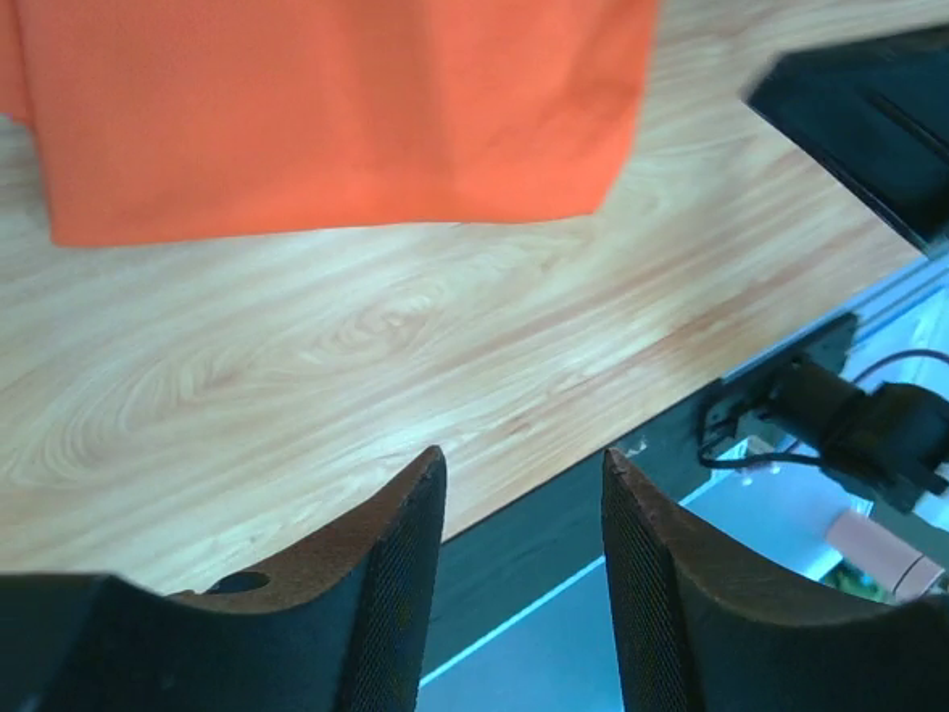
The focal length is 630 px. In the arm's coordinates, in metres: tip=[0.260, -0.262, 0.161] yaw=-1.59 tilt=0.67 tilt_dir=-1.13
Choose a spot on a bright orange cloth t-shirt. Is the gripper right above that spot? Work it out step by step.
Bright orange cloth t-shirt: pixel (198, 111)
Spot straight below the gripper: (308, 255)
Offset right in the picture: about -0.030 m
Offset up in the picture: about 0.060 m
Picture right, in the arm's axes = (cos(yaw), sin(yaw)) = (cos(-1.59), sin(-1.59)) = (-0.019, -1.000)
Picture up, in the arm's axes = (-sin(yaw), cos(yaw)) = (1.000, -0.019)
Move = offset right * picture right + offset up * picture up = -0.030 * (-0.019, -1.000) + 0.060 * (1.000, -0.019) = (0.061, 0.029) m
Goal = tip + move = (0.260, -0.262) + (0.061, 0.029) = (0.321, -0.233) m
Length of the move = sqrt(0.061^2 + 0.029^2) = 0.068 m
Lined up (within 0.02 m)? 0.068 >= 0.02, so no
